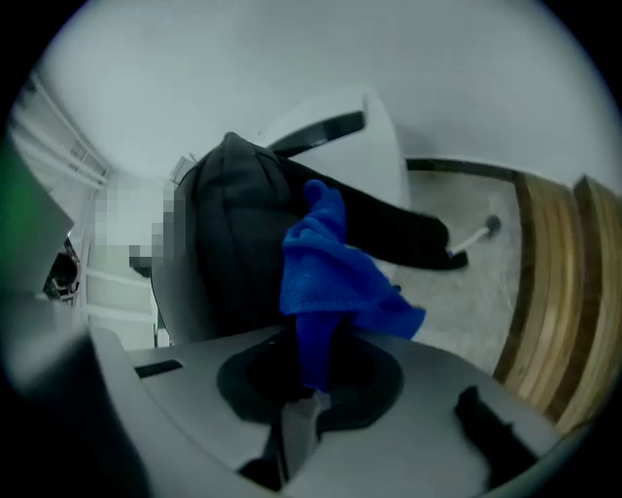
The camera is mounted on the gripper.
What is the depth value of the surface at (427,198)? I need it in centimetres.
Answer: 57.6 centimetres
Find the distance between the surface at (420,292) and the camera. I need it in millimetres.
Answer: 503 millimetres
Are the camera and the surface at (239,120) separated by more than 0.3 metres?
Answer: yes
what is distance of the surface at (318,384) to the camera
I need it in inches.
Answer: 3.2 inches
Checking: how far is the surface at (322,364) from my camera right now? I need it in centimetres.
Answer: 8.2 centimetres
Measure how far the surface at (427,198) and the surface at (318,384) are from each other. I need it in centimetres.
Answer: 79.8 centimetres
